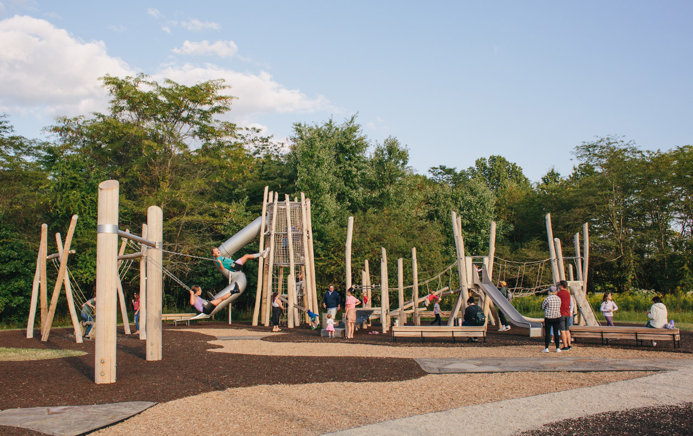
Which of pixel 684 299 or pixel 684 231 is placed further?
pixel 684 231

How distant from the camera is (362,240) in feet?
80.7

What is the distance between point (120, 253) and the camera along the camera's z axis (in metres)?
14.9

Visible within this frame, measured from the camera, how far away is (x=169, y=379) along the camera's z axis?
23.6 feet

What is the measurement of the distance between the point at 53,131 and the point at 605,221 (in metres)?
30.9

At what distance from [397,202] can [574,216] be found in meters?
10.0

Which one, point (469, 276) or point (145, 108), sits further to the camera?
point (145, 108)

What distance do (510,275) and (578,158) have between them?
34.1 ft

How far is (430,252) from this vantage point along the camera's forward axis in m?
25.2

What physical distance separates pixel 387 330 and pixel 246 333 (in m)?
4.45

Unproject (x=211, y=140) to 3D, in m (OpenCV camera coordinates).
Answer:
(-7.81, -4.49, 28.25)

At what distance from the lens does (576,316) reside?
16531 millimetres

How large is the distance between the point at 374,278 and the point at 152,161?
13.5 meters

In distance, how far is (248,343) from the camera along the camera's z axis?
1267cm

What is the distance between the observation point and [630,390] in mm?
6227

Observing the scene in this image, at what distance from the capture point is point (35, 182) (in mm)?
25047

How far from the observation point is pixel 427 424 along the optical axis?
4875mm

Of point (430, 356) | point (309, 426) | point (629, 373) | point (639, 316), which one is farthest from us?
point (639, 316)

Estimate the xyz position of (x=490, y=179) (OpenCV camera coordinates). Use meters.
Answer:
(14.19, -3.79, 48.41)

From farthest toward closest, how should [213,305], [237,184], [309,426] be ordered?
[237,184] → [213,305] → [309,426]

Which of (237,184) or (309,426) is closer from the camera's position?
(309,426)

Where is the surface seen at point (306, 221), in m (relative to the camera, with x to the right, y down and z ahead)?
(-1.54, 0.13, 18.83)

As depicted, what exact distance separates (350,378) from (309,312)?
972 centimetres
